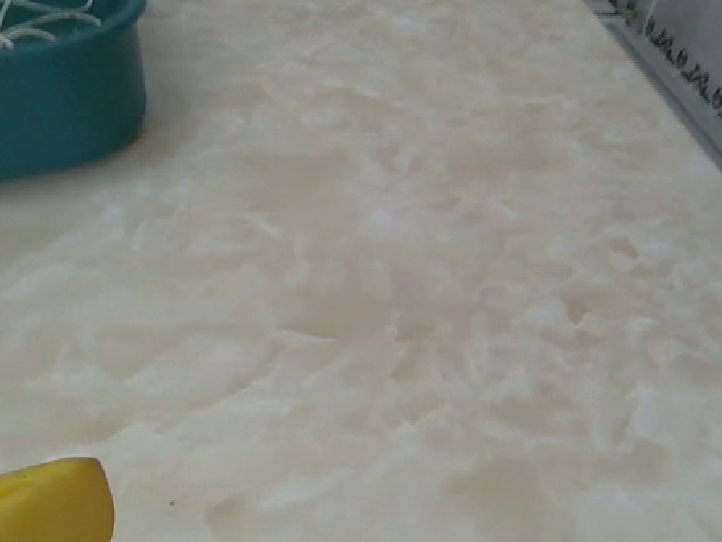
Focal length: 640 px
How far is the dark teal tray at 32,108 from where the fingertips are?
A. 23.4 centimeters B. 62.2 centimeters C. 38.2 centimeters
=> A
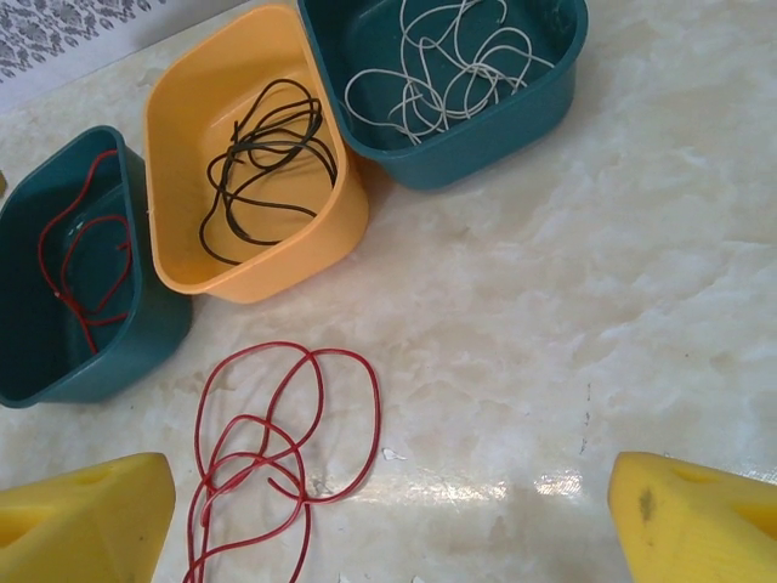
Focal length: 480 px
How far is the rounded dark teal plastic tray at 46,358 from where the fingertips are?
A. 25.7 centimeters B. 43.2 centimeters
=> B
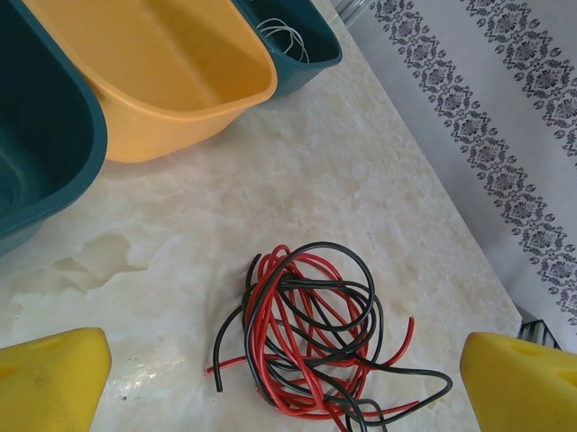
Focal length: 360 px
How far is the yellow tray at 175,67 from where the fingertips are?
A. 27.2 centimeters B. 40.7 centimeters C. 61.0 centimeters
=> A
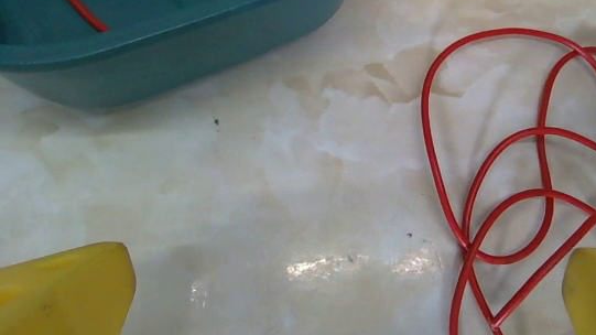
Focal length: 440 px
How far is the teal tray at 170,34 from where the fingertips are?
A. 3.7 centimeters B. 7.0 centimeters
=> B
